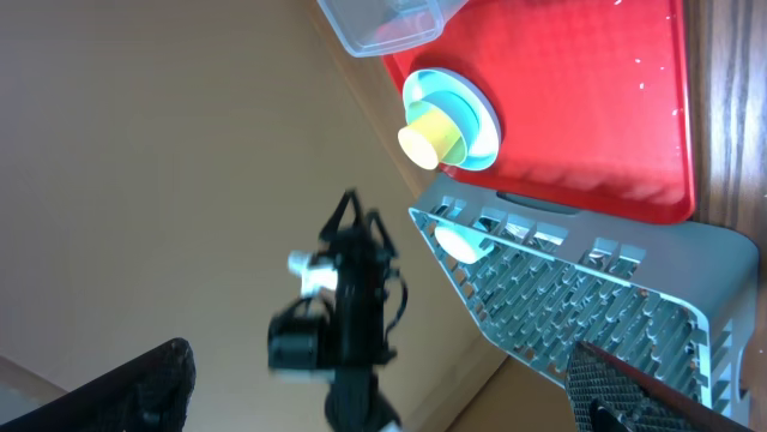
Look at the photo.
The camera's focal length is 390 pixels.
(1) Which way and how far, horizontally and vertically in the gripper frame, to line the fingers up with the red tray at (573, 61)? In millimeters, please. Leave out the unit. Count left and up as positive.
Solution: (-198, 49)
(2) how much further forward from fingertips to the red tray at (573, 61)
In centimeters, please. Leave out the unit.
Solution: 35.9
